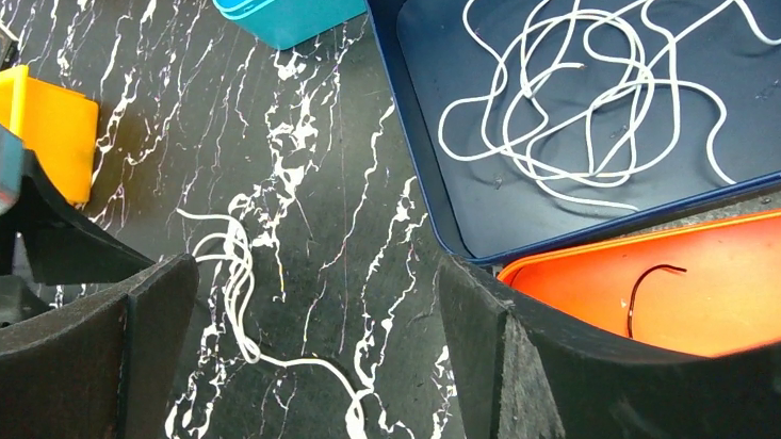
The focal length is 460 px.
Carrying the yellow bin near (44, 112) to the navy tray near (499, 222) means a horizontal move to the right in the frame.
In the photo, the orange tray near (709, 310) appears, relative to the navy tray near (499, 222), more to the right.
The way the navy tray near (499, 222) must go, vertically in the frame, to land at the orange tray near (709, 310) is down.
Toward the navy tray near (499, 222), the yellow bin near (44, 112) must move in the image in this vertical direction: down.
